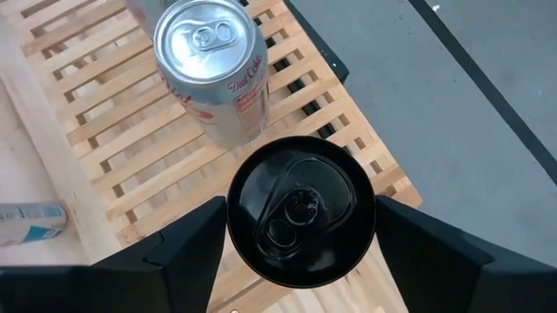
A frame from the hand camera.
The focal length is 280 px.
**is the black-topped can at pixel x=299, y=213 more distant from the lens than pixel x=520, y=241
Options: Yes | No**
No

